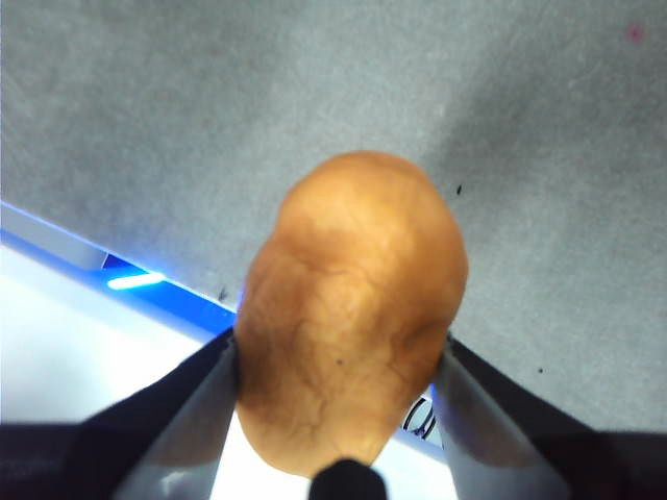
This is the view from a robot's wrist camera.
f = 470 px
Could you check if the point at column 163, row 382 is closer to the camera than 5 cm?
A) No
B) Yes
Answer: A)
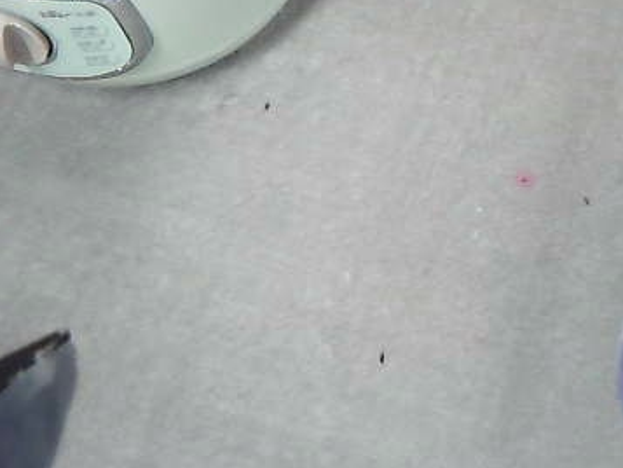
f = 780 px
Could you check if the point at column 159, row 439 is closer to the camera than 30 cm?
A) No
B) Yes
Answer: A)
